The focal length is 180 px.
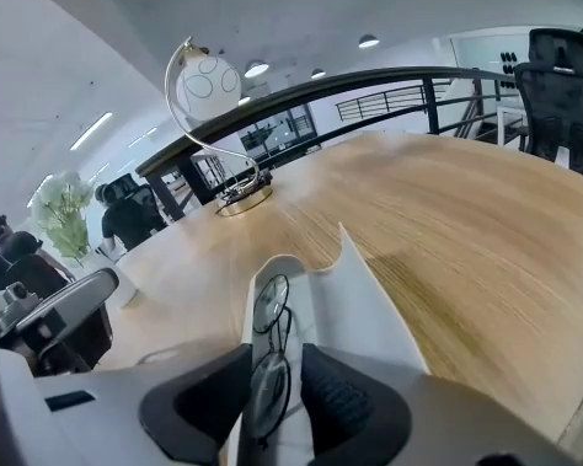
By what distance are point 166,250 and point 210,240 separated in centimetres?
18.1

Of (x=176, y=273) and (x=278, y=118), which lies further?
(x=278, y=118)

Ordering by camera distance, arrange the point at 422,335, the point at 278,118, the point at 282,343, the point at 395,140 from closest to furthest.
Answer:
the point at 422,335 < the point at 282,343 < the point at 395,140 < the point at 278,118

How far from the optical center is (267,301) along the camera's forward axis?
167 mm

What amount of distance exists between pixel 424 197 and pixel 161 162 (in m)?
0.788

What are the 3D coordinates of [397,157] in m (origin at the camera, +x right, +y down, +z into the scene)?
(0.241, -0.173, 0.384)

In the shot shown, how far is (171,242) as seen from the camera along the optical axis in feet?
1.524

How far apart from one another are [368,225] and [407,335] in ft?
0.476

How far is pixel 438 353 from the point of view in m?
0.089

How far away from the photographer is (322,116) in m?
6.752

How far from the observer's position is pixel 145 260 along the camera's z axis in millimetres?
445

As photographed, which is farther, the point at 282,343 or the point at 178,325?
the point at 178,325

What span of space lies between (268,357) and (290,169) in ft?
1.892

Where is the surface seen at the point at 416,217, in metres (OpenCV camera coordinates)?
(0.153, -0.022, 0.207)

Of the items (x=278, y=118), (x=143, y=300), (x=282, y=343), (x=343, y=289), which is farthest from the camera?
(x=278, y=118)

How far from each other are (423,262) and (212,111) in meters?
0.431

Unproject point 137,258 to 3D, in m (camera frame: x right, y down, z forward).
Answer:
(-0.508, 0.074, 0.490)

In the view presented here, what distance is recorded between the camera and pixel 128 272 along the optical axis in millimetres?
430

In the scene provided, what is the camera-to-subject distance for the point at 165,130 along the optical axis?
401.1 cm

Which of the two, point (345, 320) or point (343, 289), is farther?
point (343, 289)

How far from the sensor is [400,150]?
42.0 centimetres

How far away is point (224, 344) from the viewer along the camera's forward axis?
15.2 centimetres

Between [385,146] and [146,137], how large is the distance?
5.808 m
